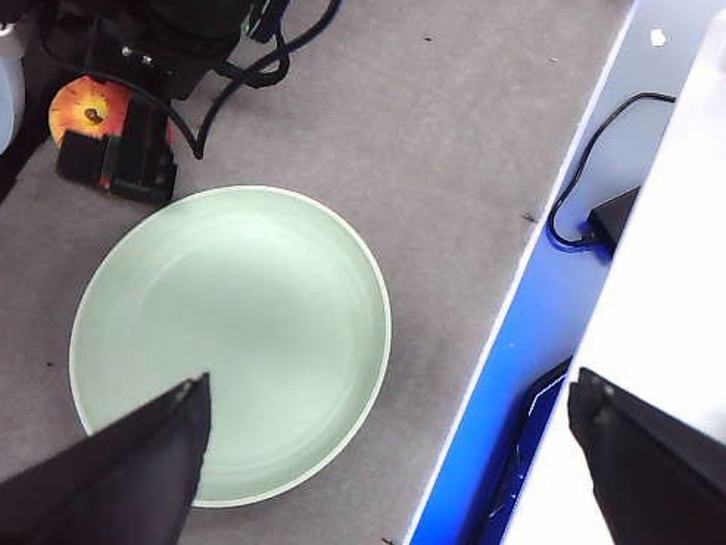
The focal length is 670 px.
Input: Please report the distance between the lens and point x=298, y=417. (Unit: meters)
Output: Around 0.417 m.
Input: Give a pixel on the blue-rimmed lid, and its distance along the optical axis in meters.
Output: Not visible.
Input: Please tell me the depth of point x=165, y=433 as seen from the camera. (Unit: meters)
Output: Around 0.109 m.
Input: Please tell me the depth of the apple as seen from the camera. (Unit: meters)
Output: Around 0.437 m.
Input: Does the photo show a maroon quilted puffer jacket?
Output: No.
